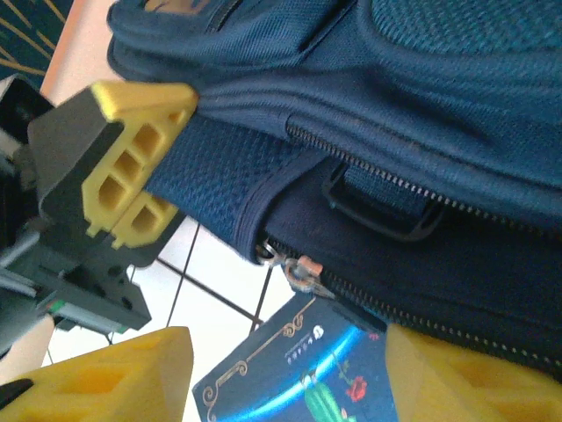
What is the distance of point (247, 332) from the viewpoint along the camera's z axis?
21.4 centimetres

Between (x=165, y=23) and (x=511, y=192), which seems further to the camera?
(x=165, y=23)

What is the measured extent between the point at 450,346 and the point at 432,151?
0.042m

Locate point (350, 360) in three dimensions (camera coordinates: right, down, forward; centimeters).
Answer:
(2.9, 6.1, 14.5)

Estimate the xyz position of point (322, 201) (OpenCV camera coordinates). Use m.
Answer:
(0.012, -0.004, 0.098)

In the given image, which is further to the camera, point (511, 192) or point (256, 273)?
point (256, 273)

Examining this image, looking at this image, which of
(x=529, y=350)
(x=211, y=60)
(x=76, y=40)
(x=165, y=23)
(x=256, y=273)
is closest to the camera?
(x=529, y=350)

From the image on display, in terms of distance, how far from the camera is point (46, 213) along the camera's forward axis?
0.108 metres

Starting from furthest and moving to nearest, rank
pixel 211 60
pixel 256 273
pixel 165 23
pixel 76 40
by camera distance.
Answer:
pixel 76 40 > pixel 256 273 > pixel 165 23 > pixel 211 60

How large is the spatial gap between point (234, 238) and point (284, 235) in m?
0.017

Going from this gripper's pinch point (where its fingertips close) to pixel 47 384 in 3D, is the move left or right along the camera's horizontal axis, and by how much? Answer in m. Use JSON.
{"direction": "left", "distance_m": 0.045}

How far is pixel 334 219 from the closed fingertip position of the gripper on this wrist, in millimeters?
35

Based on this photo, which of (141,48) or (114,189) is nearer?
(114,189)

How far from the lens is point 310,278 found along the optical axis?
94 millimetres

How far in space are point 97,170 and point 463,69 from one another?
0.361 feet

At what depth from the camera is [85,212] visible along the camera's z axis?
0.385 feet

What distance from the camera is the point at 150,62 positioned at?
164mm

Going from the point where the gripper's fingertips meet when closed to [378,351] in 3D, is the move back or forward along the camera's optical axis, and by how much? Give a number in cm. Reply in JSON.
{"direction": "forward", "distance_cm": 4.6}

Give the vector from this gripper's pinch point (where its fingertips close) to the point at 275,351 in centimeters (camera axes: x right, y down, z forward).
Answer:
(-0.5, 3.3, 7.7)

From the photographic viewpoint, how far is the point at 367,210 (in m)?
0.092

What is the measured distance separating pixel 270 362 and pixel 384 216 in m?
0.111

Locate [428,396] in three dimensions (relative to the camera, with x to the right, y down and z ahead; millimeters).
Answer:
(29, 36, 68)

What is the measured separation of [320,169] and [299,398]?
10.9 centimetres

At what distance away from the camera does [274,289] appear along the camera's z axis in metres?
0.207

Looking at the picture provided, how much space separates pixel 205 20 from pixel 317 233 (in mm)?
107

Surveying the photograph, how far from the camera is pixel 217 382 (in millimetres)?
182

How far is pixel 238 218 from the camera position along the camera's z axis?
10.5cm
